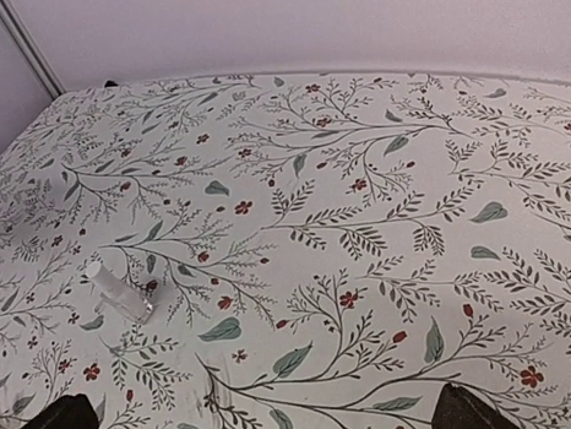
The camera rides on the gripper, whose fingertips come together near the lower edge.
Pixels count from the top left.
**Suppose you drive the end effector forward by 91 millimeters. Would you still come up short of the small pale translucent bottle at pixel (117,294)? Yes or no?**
Yes.

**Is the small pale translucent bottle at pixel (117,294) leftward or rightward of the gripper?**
Left.

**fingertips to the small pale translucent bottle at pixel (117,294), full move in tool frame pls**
Left: 109 millimeters, down: 105 millimeters, forward: 188 millimeters.

